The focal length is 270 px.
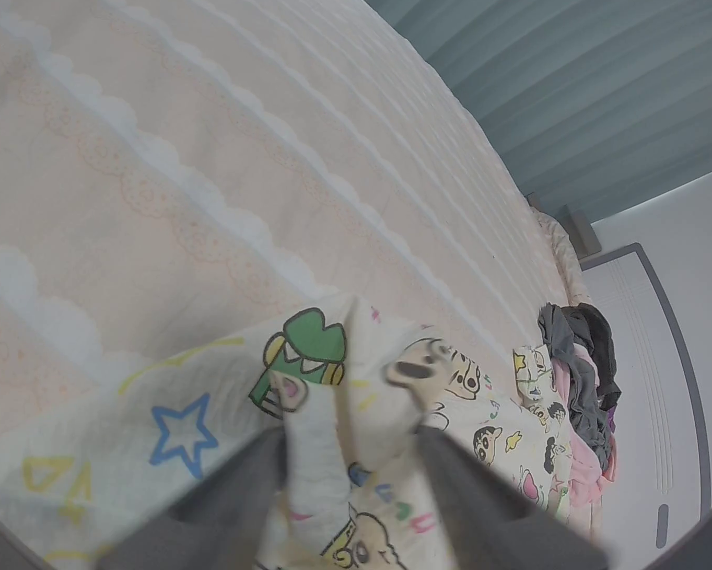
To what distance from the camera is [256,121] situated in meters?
0.14

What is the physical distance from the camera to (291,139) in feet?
0.53

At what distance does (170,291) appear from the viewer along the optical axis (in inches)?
3.33

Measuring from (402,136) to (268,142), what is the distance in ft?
0.66

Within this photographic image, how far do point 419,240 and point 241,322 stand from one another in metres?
0.17

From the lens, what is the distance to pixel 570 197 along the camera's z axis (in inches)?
50.59

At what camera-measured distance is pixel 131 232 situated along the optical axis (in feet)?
0.27

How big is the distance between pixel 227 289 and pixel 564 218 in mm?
1896

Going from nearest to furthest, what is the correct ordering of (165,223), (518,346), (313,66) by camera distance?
(165,223), (313,66), (518,346)

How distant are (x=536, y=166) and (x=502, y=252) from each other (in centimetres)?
120.4

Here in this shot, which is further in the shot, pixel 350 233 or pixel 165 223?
pixel 350 233

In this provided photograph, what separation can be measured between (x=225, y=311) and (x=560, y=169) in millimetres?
1683

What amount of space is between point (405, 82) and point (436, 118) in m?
0.09

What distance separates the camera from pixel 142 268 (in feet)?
0.26

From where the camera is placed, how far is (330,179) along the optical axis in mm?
172

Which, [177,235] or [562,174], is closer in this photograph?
[177,235]

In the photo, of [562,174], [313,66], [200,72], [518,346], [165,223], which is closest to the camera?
[165,223]

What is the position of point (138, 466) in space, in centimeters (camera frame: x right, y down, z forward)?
(-6.6, 5.4, 5.7)

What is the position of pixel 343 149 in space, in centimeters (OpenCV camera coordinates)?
(-0.9, -10.5, 19.7)

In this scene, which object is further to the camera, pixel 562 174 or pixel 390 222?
pixel 562 174

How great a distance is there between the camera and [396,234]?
20.2cm

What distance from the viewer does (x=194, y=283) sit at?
92 millimetres

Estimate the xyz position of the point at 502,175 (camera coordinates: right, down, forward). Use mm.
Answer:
(445, -334, 738)
